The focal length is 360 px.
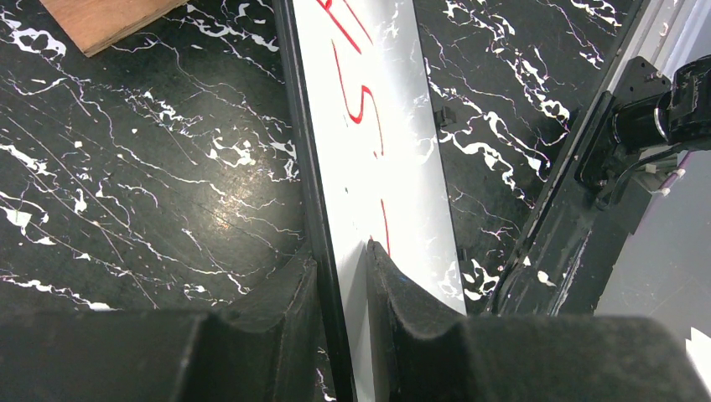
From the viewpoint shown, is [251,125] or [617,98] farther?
[617,98]

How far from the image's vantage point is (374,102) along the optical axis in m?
0.196

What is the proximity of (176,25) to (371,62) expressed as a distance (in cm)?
25.2

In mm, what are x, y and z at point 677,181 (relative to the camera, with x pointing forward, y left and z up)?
(489, -450, 32)

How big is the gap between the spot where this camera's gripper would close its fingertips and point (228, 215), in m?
0.235

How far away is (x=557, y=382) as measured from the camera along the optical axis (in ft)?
0.098

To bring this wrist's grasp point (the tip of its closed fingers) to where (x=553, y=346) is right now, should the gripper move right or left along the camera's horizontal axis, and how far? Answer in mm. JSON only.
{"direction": "right", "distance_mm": 20}

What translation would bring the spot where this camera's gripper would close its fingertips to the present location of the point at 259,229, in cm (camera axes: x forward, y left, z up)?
(21.0, 8.6, -0.7)

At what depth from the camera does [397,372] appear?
0.222 ft

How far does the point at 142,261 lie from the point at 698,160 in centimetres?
70.6

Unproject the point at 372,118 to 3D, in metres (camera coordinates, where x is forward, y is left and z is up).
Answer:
(0.189, -0.012, 0.045)

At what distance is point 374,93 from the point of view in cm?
19.8

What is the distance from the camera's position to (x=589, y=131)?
0.454 meters

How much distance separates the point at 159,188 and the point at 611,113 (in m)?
0.537

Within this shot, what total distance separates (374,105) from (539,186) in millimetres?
328

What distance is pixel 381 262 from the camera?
0.114m

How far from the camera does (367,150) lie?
172 mm

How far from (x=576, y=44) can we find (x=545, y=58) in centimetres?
5.4

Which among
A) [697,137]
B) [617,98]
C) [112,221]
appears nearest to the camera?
[112,221]

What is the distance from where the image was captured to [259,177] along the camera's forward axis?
0.362 meters

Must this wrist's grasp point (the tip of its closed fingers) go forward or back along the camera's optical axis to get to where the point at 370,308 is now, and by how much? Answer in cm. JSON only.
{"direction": "back", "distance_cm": 2.3}

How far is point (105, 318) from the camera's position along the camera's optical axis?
0.033 meters

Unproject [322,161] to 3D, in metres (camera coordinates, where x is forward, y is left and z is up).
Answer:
(0.120, 0.009, 0.014)

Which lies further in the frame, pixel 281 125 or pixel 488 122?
pixel 488 122

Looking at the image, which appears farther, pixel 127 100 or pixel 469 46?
pixel 469 46

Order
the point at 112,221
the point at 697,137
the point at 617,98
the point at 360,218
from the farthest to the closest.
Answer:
1. the point at 617,98
2. the point at 697,137
3. the point at 112,221
4. the point at 360,218

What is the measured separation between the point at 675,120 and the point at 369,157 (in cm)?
39.4
